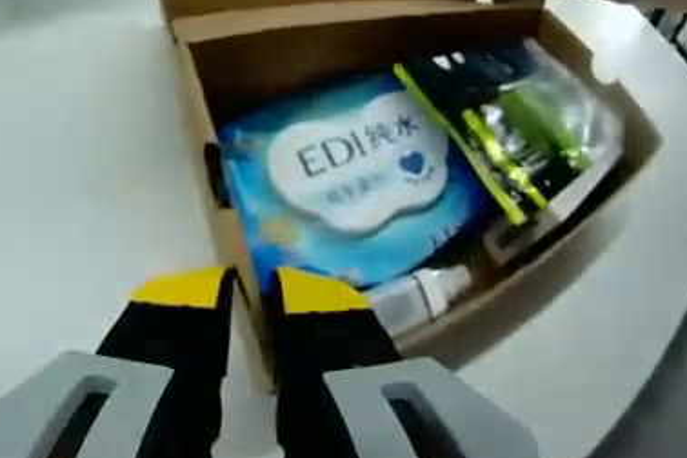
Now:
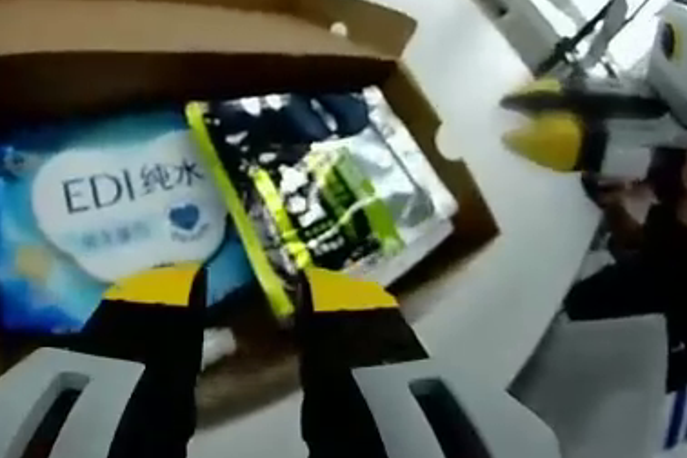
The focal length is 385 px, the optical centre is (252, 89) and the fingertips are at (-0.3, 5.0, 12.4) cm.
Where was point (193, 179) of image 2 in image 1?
[411, 131]
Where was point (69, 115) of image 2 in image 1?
[284, 96]
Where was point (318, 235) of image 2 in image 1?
[527, 158]
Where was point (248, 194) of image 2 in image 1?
[464, 131]
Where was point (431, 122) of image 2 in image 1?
[584, 55]
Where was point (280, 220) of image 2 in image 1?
[495, 149]
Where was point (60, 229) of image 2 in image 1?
[302, 192]
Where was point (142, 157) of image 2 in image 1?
[362, 119]
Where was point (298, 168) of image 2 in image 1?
[496, 105]
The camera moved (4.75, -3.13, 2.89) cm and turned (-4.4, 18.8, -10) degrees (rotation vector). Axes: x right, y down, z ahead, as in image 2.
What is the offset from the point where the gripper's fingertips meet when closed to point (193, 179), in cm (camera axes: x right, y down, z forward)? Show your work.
Same point in image 1: (411, 131)
Lens distortion: too large to triangulate
Depth by eye ~ 20.1 cm
Right of the camera = (x - centre x) * depth / focal length = (193 - 252) * 20.1 / 385 = -3.1 cm
Down from the camera = (y - centre y) * depth / focal length = (179 - 89) * 20.1 / 385 = 4.7 cm
Offset = (right, down, depth) - fingertips = (-3.1, 4.7, 20.1) - (-0.3, 5.0, 12.4) = (-2.8, -0.3, 7.7) cm
If I closed now, would that point be between the fingertips? no
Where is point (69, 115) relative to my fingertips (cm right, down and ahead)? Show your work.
Same point in image 1: (284, 96)
Lens distortion: too large to triangulate
Depth by eye ~ 19.3 cm
Right of the camera ~ -9.9 cm
Down from the camera ~ 1.4 cm
Offset = (right, down, depth) - fingertips = (-9.9, 1.4, 19.3) - (-0.3, 5.0, 12.4) = (-9.6, -3.6, 6.9) cm
If I closed now, would that point be between the fingertips? no
